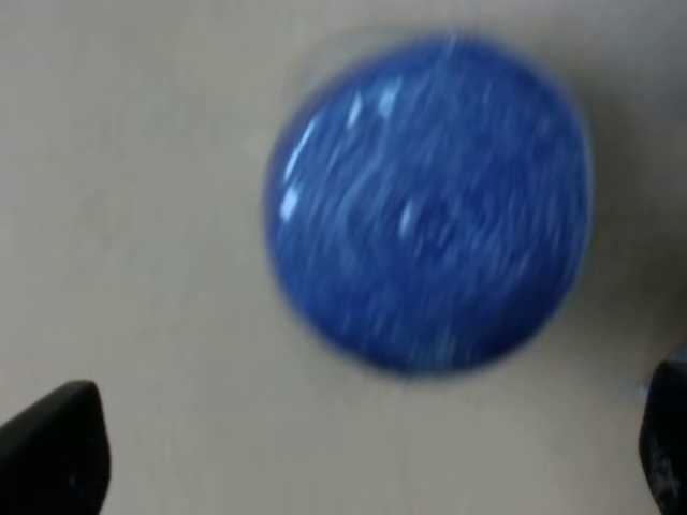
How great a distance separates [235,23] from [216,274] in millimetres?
84

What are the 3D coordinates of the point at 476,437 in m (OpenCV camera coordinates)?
(0.049, 0.068, 0.254)

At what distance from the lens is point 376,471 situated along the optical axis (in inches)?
10.04

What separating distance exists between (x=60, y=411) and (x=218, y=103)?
5.22 inches

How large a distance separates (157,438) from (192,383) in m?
0.03

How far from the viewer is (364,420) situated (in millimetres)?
249

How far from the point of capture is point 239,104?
216 mm

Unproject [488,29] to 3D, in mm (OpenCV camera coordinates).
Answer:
(46, -77, 217)

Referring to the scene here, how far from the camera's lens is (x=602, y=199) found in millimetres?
234

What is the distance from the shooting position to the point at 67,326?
23.1 centimetres

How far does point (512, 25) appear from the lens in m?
0.22

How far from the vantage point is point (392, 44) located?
21.5cm

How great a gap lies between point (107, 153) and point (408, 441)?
0.15 m

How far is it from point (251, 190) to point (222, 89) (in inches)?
1.35

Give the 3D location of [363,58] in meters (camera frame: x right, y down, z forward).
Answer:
(0.005, -0.067, 0.215)

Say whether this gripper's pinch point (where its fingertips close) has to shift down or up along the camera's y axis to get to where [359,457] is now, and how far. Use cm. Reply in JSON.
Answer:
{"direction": "down", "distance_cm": 4.6}

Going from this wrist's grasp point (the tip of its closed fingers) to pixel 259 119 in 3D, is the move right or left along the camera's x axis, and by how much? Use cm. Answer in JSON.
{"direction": "left", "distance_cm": 3.4}

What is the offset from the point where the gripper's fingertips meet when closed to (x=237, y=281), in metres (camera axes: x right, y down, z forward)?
(-0.043, -0.023, 0.108)

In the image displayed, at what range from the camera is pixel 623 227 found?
0.778 feet

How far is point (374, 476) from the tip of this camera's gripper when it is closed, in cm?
14.3

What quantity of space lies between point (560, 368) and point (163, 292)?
0.15 m

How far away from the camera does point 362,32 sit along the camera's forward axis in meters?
0.21
